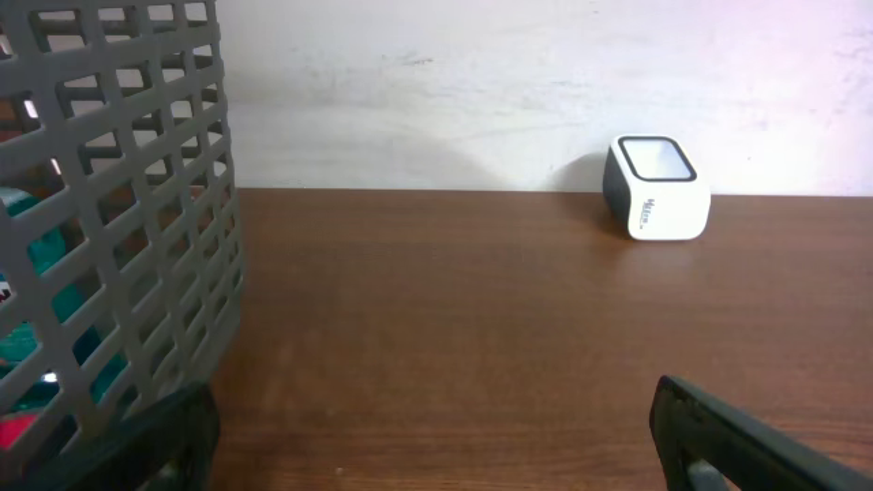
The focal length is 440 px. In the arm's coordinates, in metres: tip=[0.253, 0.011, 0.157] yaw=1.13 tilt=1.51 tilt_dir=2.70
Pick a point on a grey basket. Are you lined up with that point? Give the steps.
Grey basket: at (116, 135)
Where the gripper would land if lowered vertically: below the image
Gap right in the image ~ -0.139 m
Gap up in the image ~ 0.122 m
Image right, in the arm's axes = (cos(yaw), sin(yaw)) = (cos(1.13), sin(1.13)) = (0.427, 0.904)
Image up, in the arm's axes = (-sin(yaw), cos(yaw)) = (-0.904, 0.427)
Move = gap right * image right + gap up * image up = -0.139 * (0.427, 0.904) + 0.122 * (-0.904, 0.427) = (-0.170, -0.074) m
Target = tip + move = (0.253, 0.011) + (-0.170, -0.074) = (0.083, -0.063) m
Distance to move = sqrt((-0.170)**2 + (-0.074)**2) = 0.185 m
Lined up (within 0.02 m)? 0.185 >= 0.02, so no
